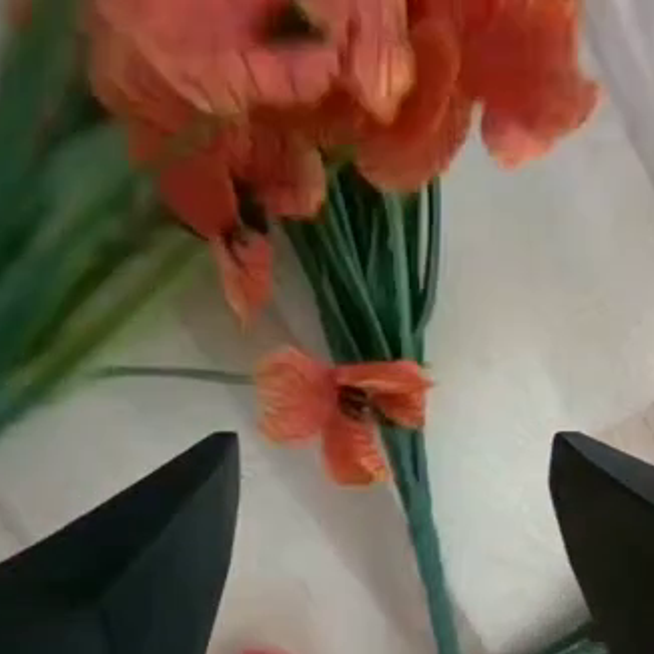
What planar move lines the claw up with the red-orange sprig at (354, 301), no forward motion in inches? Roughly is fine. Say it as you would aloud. zero inches left and one inch up
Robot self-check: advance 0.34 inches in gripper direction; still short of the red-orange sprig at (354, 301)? yes
